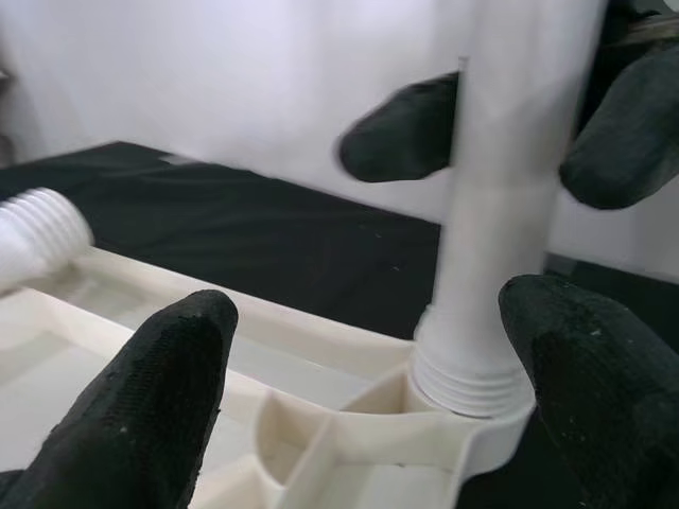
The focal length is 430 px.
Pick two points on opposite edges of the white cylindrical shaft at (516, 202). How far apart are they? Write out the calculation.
Physical size ≈ 3.6 cm
Endpoints: (453, 190), (552, 210)
Size in the image = √((552 - 453)² + (210 - 190)²) = 101 px
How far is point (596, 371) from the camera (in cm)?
6.7
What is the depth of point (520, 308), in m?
0.089
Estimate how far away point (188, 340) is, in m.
0.077
